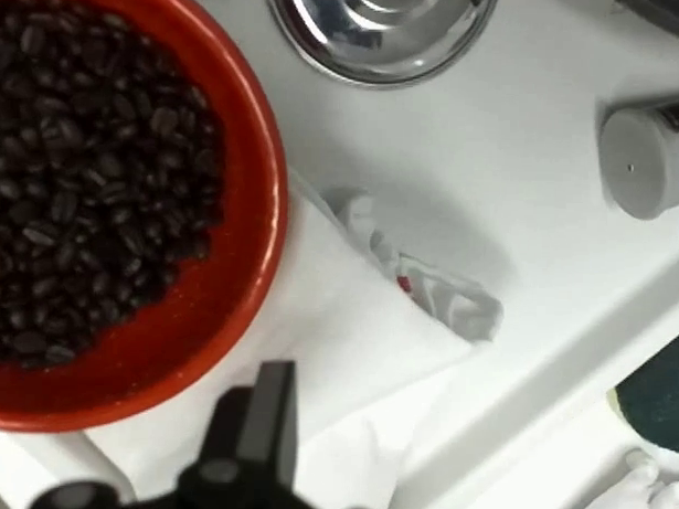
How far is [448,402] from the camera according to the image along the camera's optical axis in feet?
1.181

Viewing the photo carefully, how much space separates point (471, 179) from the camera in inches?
13.42

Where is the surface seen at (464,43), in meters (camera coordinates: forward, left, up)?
(0.323, -0.049, 0.083)

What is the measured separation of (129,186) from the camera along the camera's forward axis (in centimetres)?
29.9

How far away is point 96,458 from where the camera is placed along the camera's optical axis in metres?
0.328

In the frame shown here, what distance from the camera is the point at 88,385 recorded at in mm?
300

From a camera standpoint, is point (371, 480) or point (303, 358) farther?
point (371, 480)

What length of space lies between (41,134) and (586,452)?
0.902 feet

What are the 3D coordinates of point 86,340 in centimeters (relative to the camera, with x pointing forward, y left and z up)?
(30.8, 9.5, -3.3)

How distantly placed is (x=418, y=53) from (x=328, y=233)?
8.5cm

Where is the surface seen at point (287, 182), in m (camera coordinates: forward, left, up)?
(0.296, 0.019, 0.026)

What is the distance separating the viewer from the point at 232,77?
26.5 centimetres

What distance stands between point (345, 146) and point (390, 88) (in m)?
0.029

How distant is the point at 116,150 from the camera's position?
0.296 metres

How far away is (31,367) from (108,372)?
0.028m

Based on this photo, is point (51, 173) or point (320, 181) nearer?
point (51, 173)

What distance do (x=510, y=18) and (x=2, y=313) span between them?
226mm

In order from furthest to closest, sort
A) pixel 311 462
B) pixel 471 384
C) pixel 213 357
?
pixel 471 384 > pixel 311 462 > pixel 213 357

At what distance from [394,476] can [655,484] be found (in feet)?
0.426

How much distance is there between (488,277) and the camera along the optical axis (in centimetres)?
35.2

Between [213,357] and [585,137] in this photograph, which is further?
[585,137]

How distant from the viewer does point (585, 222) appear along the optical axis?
352 mm

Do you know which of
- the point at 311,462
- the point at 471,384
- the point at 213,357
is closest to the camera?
the point at 213,357
